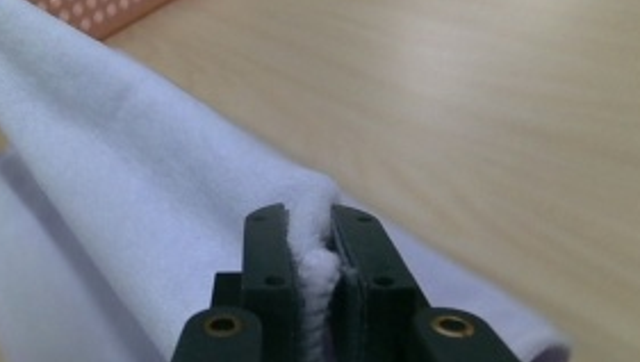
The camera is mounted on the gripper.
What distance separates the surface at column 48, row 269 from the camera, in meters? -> 0.272
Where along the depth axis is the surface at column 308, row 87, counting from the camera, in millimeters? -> 360
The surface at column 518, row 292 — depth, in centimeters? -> 22.0
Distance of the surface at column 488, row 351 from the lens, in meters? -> 0.063
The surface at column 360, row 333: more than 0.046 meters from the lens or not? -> Yes
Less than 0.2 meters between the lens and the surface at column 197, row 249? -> Yes
